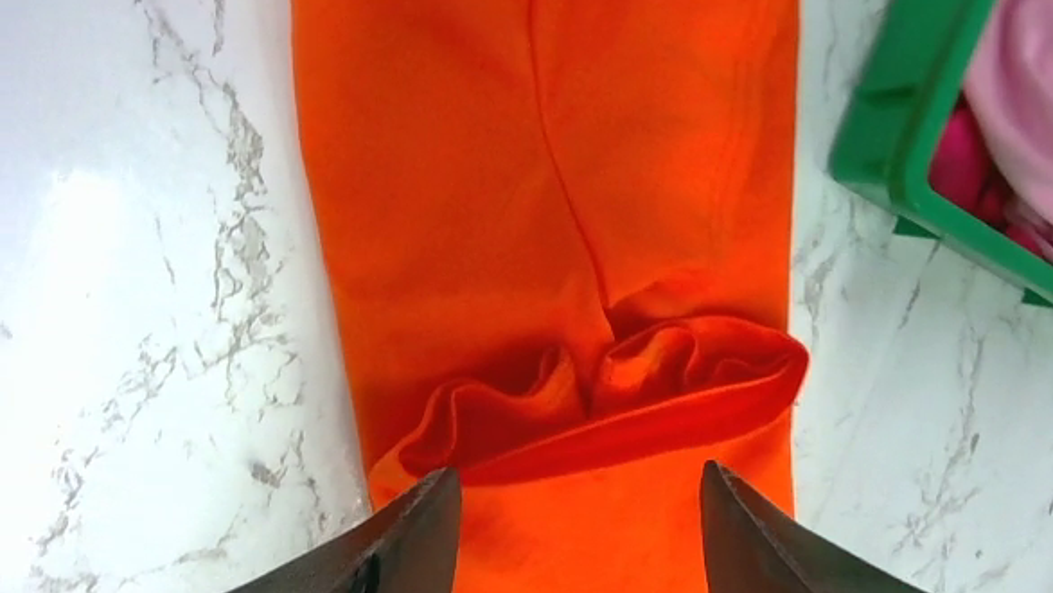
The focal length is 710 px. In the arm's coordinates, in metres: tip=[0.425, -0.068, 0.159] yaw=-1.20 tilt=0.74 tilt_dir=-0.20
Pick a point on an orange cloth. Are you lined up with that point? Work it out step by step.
Orange cloth: pixel (548, 144)
Spot straight below the gripper: (427, 360)
Gap right in the picture ≈ 0.047 m
Gap up in the picture ≈ 0.076 m
Picture right, in the arm's axes = (cos(yaw), sin(yaw)) = (cos(-1.20), sin(-1.20)) = (0.362, -0.932)
Picture up, in the arm's axes = (-sin(yaw), cos(yaw)) = (0.932, 0.362)
Move = gap right · picture right + gap up · picture up = 0.047 · (0.362, -0.932) + 0.076 · (0.932, 0.362) = (0.088, -0.016) m
Target = tip + move = (0.425, -0.068) + (0.088, -0.016) = (0.513, -0.084) m
Length of the move = √(0.088² + (-0.016)²) = 0.089 m
Lined up (within 0.02 m)? 0.089 ≥ 0.02, so no
